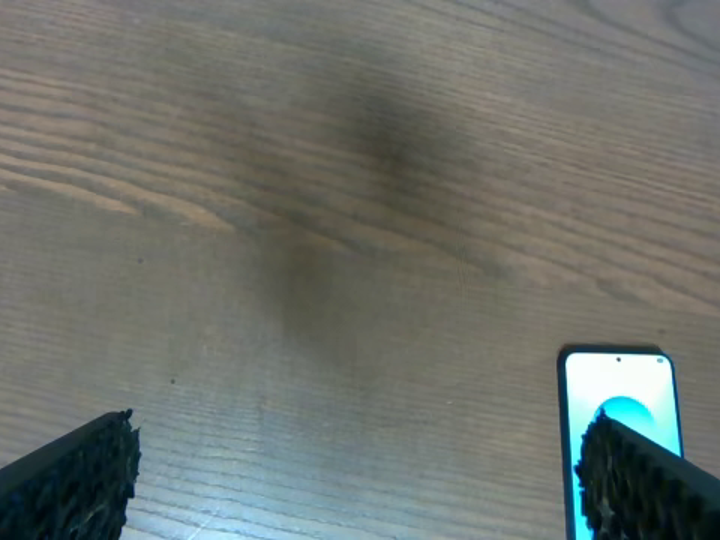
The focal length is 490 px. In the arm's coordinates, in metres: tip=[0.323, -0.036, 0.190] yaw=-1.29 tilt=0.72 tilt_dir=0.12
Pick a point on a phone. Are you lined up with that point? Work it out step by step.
Phone: at (618, 380)
Going straight down, the gripper lands at: (312, 413)
Offset right in the image ≈ 0.190 m
Offset up in the image ≈ 0.020 m
Image right, in the arm's axes = (cos(yaw), sin(yaw)) = (cos(-1.29), sin(-1.29)) = (0.277, -0.961)
Image up, in the arm's axes = (-sin(yaw), cos(yaw)) = (0.961, 0.277)
Move = offset right × image right + offset up × image up = 0.190 × (0.277, -0.961) + 0.020 × (0.961, 0.277) = (0.072, -0.177) m
Goal = tip + move = (0.323, -0.036) + (0.072, -0.177) = (0.395, -0.213) m
Length of the move = √(0.072² + (-0.177)²) = 0.191 m
Lined up (within 0.02 m)? 0.191 ≥ 0.02, so no
